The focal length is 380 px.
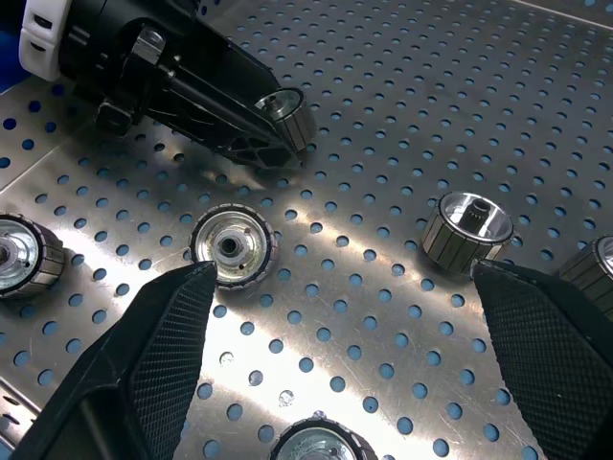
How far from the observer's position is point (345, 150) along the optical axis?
0.232 m

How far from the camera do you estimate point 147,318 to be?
0.231 ft

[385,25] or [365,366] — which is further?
[385,25]

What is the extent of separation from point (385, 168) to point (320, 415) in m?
0.140

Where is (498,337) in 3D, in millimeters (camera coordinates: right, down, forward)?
(47, 26, 90)

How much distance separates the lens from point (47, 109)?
0.216 m

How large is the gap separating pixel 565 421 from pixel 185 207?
186 mm

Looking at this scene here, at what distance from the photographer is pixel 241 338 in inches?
6.90

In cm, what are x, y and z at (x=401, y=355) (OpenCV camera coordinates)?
(4.6, 5.8, 17.2)

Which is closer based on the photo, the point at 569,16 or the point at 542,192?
the point at 542,192

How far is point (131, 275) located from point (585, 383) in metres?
0.183

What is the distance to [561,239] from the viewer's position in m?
0.205

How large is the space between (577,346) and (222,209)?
0.138 metres

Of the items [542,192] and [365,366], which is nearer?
[365,366]

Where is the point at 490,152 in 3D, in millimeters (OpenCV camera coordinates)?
(118, -47, 235)

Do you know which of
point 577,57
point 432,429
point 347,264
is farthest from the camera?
point 577,57

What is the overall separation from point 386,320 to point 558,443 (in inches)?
4.39

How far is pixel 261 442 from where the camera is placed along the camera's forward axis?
15.5cm

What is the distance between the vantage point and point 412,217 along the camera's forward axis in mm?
210

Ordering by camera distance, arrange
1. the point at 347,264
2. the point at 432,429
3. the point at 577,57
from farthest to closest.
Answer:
1. the point at 577,57
2. the point at 347,264
3. the point at 432,429

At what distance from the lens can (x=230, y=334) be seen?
17.6cm

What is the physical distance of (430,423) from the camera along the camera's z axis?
159 mm

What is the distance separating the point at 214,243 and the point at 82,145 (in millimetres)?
127
